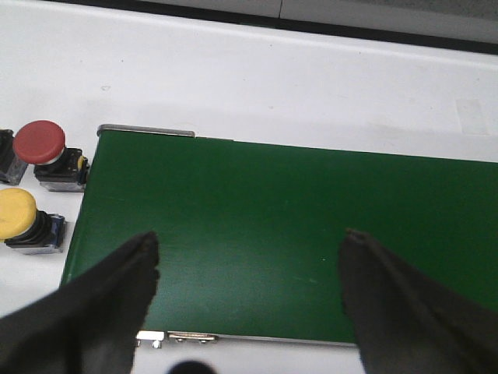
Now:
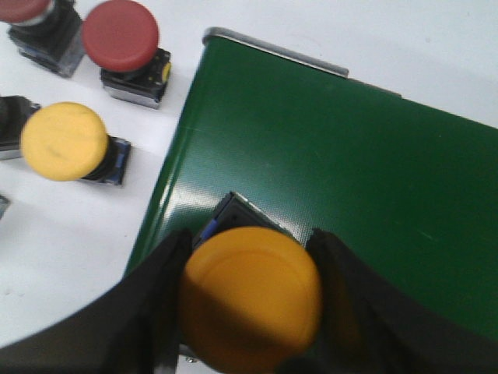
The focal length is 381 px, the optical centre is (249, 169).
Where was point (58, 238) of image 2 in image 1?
[16, 300]
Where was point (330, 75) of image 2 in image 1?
[182, 138]
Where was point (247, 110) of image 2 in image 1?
[129, 168]
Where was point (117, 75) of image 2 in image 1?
[42, 168]
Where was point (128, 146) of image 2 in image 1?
[62, 219]
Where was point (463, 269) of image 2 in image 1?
[293, 236]
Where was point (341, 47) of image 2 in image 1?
[211, 124]
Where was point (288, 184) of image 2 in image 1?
[163, 208]
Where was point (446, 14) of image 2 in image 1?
[280, 88]
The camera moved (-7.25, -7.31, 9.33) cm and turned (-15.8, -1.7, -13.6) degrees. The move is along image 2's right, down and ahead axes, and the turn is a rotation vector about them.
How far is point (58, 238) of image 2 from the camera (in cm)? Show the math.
In image 1: (16, 300)
Lens distortion: small
With the camera's turn undone = (16, 300) rotated by (15.8, 1.7, 13.6) degrees = (28, 137)
Disparity in y = 137 - 238 = -101 px
Pixels from centre = 137 - 169 = -32 px
Depth = (focal length * move down - pixels from centre * move ahead) / disparity = (381 * (-7.31) - (-32) * 9.33) / (-101) = (-2785.11 - (-298.56)) / (-101) = -2486.55 / (-101) = 24.6 cm
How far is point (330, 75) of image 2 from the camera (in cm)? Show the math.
In image 1: (182, 138)
Lens distortion: small
With the camera's turn undone = (182, 138) rotated by (15.8, 1.7, 13.6) degrees = (212, 13)
Disparity in x = 212 - 330 = -118 px
Pixels from centre = 212 - 249 = -37 px
Depth = (focal length * move right - pixels from centre * move ahead) / disparity = (381 * (-7.25) - (-37) * 9.33) / (-118) = (-2762.25 - (-345.21)) / (-118) = -2417.04 / (-118) = 20.5 cm
